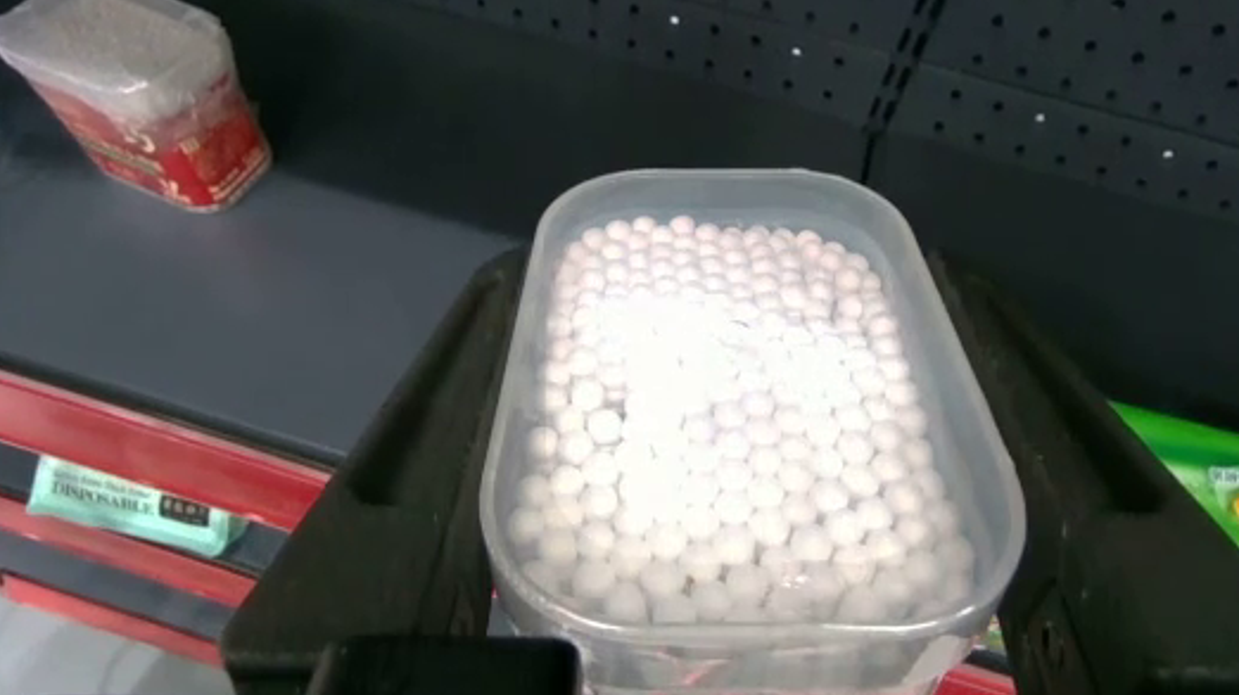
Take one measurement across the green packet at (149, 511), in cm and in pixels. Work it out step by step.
True size ≈ 18.1 cm
Opposite edges: (34, 483), (237, 534)
Size in pixels = √((237 - 34)² + (534 - 483)²) = 209 px
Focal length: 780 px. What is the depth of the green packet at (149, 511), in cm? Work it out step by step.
Depth = focal length × true size / size in pixels = 780 × 18.1 / 209 = 67.6 cm
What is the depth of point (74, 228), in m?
0.379
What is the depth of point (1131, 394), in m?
0.400
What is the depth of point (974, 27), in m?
0.430
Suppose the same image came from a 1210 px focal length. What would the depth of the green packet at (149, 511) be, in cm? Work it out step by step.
Depth = focal length × true size / size in pixels = 1210 × 18.1 / 209 = 104.8 cm
